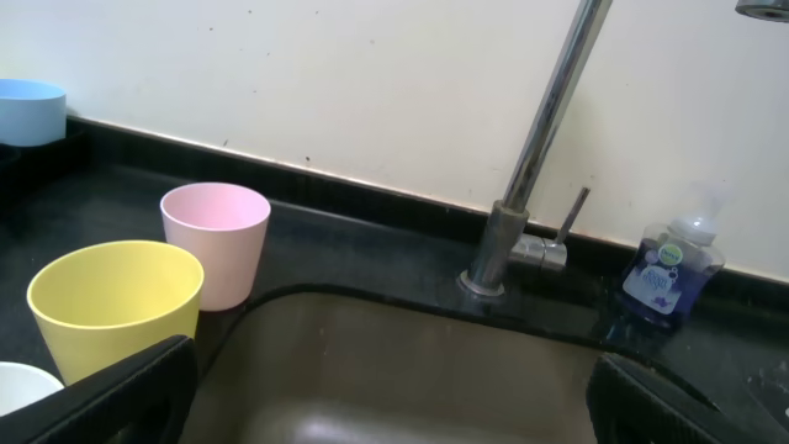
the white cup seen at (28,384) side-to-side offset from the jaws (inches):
8 to the left
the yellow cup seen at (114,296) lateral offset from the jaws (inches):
7 to the left
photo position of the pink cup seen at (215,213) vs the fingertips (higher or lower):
higher
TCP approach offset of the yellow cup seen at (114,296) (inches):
4
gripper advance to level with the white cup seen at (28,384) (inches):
2
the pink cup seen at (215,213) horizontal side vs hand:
left
